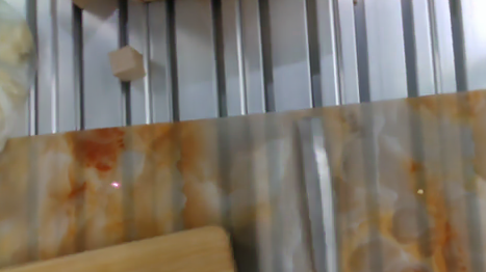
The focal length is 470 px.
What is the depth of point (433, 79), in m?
0.392
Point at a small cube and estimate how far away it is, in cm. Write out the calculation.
Position in the image: (127, 65)
Endpoints: (124, 47), (130, 80)
Apparent size = √((130 − 124)² + (80 − 47)²) = 34 px
Actual size ≈ 2.6 cm
Depth = focal length × actual size ÷ apparent size = 470 × 2.6 ÷ 34 = 35.9 cm
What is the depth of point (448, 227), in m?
0.381
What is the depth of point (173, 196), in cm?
39.0
